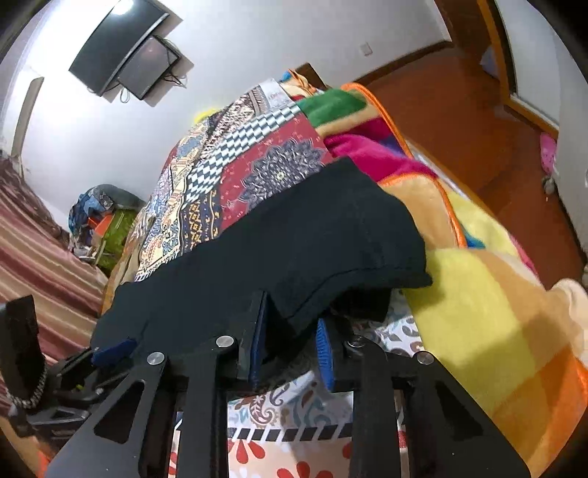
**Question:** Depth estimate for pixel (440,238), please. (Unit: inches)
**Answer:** The camera is 6.1 in from pixel (440,238).

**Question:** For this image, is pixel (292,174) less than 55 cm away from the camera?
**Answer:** yep

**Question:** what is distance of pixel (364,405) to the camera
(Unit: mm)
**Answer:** Roughly 48 mm.

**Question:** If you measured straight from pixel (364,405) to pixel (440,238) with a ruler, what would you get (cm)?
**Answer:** It comes to 15.8 cm.

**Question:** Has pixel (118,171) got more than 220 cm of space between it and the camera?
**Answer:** nope

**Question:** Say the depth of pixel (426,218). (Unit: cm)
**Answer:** Roughly 17.1 cm.

